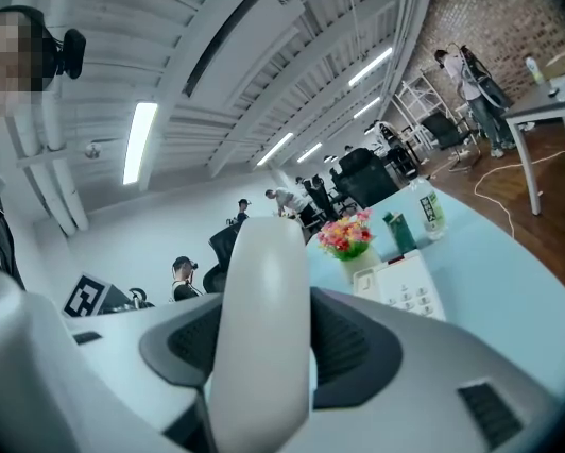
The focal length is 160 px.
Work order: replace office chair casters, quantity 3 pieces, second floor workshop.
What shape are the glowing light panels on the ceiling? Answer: Rectangular
Let me know the depth of point column 345, row 183. Answer in m. Reply in plain English. Answer: Maybe 1.40 meters.
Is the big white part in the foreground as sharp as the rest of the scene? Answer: No, it looks soft and blurry because it is so close to the camera.
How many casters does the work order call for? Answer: 3 pieces
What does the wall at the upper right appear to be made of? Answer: It appears to be made of brick.
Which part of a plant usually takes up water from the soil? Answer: The roots
What is the Euclidean distance between point column 345, row 183 and the handset @ column 264, row 331? Answer in m. Reply in plain English. Answer: Around 1.51 meters.
